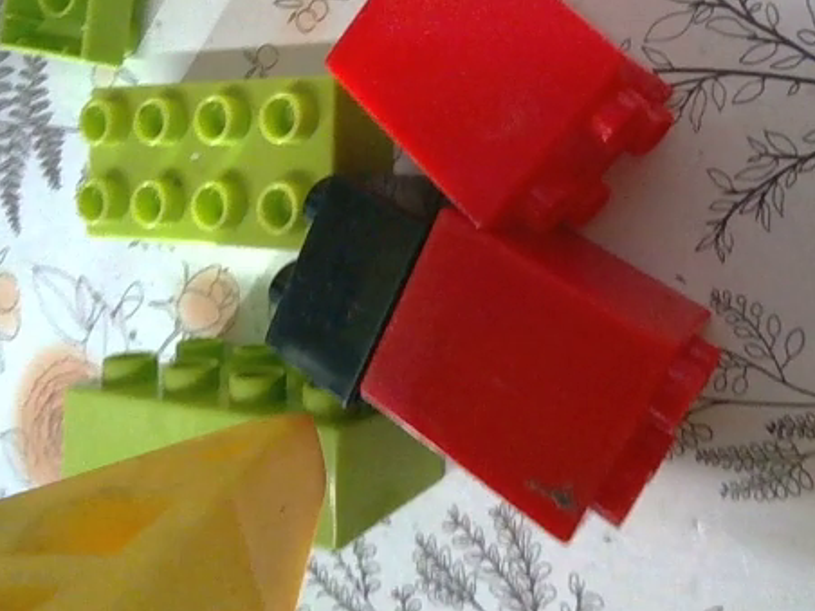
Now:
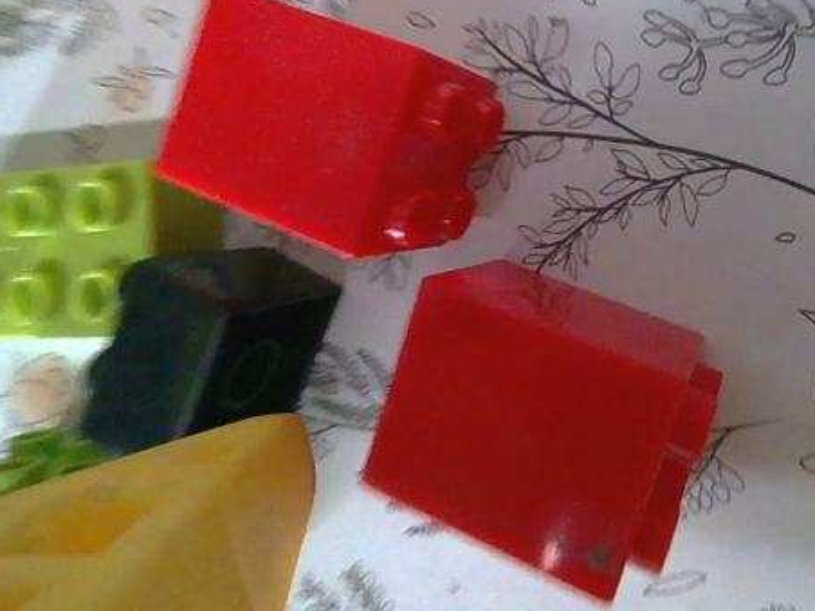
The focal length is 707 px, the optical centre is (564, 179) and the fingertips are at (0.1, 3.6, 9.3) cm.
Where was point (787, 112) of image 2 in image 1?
out of view
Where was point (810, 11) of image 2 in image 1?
out of view
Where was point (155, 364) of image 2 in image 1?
[346, 280]
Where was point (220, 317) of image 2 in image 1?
[415, 237]
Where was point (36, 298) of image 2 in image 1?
[220, 206]
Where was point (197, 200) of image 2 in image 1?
[374, 123]
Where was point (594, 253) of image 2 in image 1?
[790, 203]
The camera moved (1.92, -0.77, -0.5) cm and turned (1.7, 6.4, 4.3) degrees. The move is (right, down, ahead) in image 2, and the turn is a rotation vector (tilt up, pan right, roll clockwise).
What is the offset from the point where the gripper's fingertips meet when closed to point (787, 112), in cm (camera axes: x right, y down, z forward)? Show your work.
Match in image 1: out of view, so can't triangulate
Estimated depth: about 11.5 cm
Right of the camera = (x - centre x) * depth / focal length = (787 - 564) * 11.5 / 707 = 3.6 cm
Down from the camera = (y - centre y) * depth / focal length = (112 - 179) * 11.5 / 707 = -1.1 cm
Offset = (right, down, depth) - fingertips = (3.6, -1.1, 11.5) - (0.1, 3.6, 9.3) = (3.5, -4.7, 2.2) cm
Would the fingertips close on that exact spot? no
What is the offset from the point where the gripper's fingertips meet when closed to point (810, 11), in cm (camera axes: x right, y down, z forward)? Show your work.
Match in image 1: out of view, so can't triangulate
Estimated depth: about 11.4 cm
Right of the camera = (x - centre x) * depth / focal length = (810 - 564) * 11.4 / 707 = 4.0 cm
Down from the camera = (y - centre y) * depth / focal length = (11 - 179) * 11.4 / 707 = -2.7 cm
Offset = (right, down, depth) - fingertips = (4.0, -2.7, 11.4) - (0.1, 3.6, 9.3) = (3.9, -6.3, 2.1) cm
Would the fingertips close on that exact spot? no
